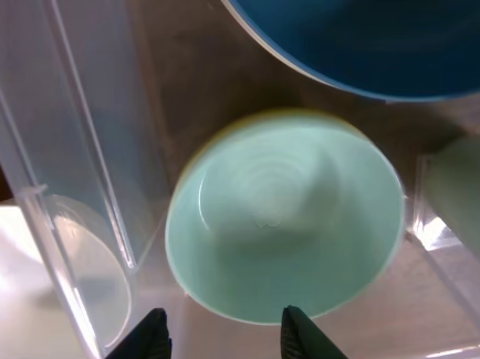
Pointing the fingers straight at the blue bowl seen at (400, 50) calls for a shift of 8.6 centimeters to the right and 6.1 centimeters up.
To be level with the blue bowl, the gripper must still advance 12.2 centimeters.
